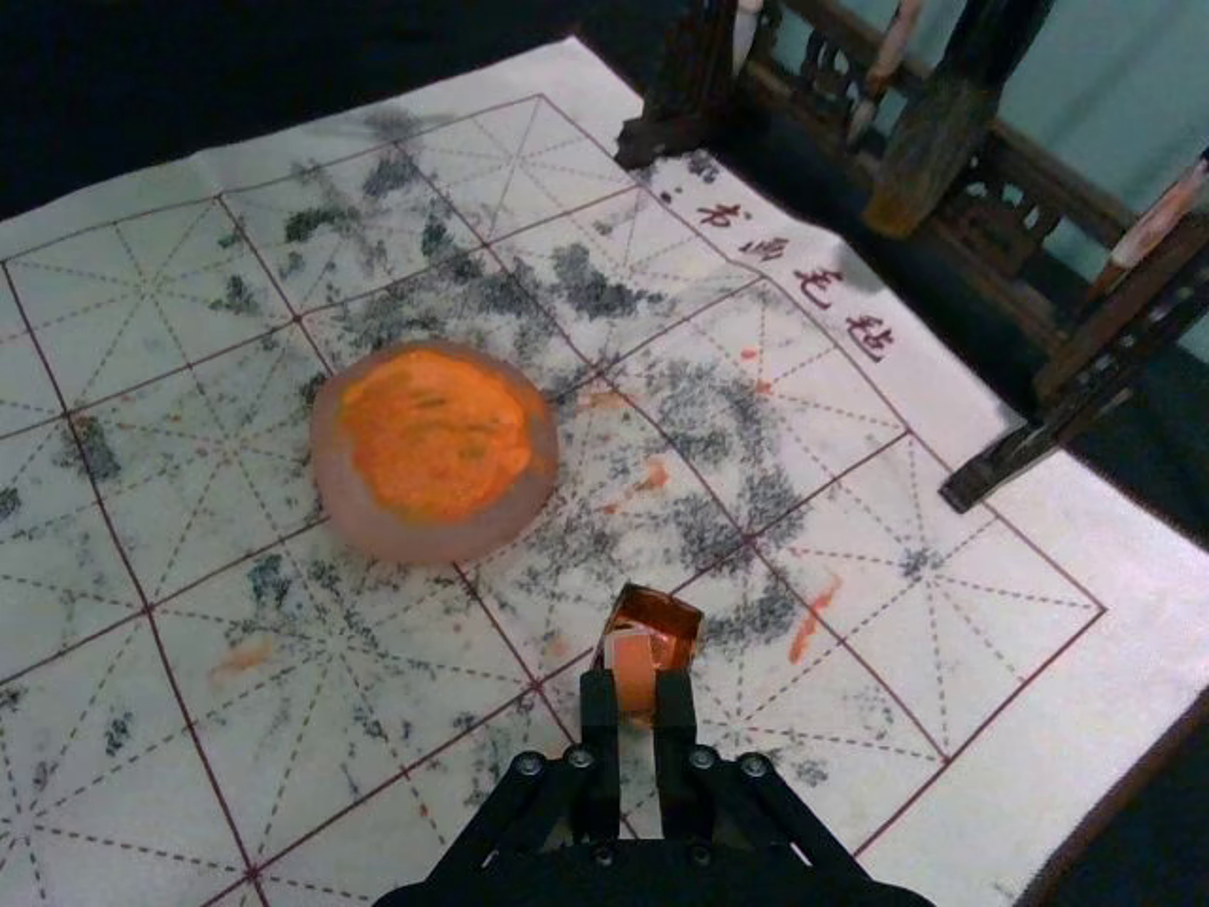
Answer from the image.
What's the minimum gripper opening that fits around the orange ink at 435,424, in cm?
7.0 cm
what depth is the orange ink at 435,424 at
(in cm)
29.4 cm
